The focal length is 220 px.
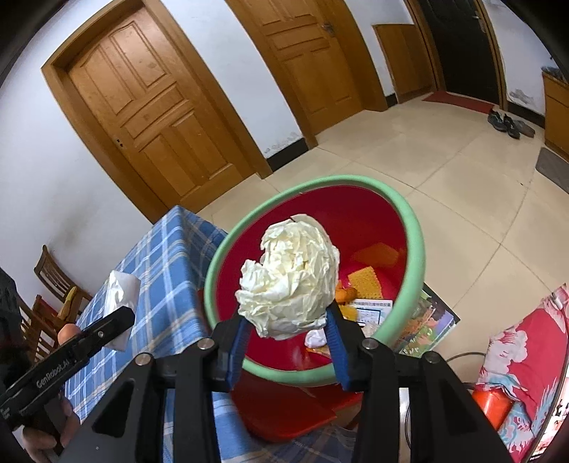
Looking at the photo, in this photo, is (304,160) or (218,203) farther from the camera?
(218,203)

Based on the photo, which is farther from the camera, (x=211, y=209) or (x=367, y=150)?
(x=211, y=209)

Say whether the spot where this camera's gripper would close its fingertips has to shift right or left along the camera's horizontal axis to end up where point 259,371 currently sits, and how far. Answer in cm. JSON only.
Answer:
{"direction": "left", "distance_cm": 2.4}

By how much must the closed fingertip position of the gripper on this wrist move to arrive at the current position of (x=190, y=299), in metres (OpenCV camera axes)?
(-0.105, 0.020, 0.089)

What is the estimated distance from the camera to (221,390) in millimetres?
64

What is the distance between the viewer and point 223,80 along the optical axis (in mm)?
1087

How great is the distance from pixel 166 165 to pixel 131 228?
56.4 cm

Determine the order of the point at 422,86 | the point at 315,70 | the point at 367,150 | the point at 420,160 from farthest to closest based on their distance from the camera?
the point at 422,86
the point at 315,70
the point at 367,150
the point at 420,160

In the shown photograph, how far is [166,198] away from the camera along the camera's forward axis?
63.16 inches

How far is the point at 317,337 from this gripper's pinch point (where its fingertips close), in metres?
0.257

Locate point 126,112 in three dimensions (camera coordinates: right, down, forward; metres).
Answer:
(-1.194, -1.011, 1.071)

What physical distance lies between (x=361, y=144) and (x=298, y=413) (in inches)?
62.65

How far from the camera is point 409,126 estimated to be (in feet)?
4.223

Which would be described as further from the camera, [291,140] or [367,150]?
[291,140]

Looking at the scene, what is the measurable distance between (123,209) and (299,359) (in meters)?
1.609

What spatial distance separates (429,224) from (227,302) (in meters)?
0.846

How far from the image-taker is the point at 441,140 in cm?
104.1

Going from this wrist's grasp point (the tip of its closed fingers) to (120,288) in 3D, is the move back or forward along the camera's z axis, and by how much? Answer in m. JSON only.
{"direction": "forward", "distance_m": 0.021}

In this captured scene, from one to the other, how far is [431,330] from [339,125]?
1.931 meters

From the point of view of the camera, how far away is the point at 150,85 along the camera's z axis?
3.388ft

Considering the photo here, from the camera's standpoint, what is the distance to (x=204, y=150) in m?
1.519

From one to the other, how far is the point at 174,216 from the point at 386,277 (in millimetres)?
422

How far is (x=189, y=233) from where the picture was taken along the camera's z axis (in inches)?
15.07

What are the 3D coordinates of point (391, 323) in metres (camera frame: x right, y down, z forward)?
(0.075, 0.054, 0.136)

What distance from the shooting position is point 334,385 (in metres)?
0.336

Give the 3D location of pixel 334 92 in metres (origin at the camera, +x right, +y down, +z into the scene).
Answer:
(0.455, -1.429, 1.613)

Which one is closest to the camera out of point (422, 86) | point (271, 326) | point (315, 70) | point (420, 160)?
point (271, 326)
